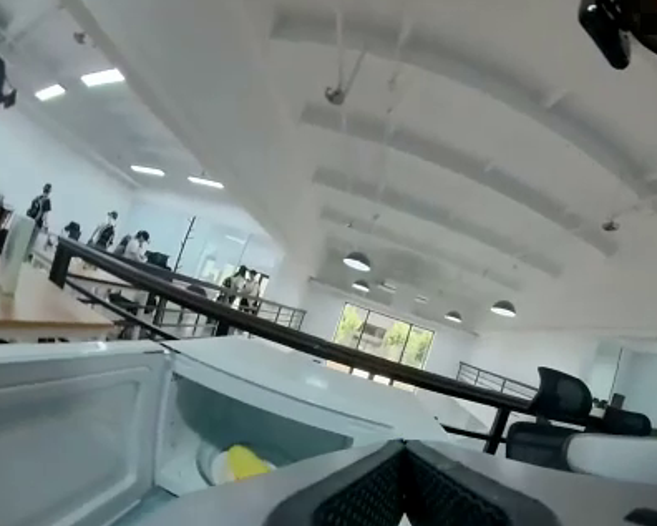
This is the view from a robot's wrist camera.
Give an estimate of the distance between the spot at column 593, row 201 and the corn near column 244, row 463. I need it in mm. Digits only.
4230
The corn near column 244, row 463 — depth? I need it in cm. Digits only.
35.3
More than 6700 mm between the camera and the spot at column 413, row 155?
No.
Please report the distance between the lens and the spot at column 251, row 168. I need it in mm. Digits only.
3508
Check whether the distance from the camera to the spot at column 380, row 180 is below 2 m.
No.
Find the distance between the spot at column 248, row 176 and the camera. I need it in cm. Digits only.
351.5
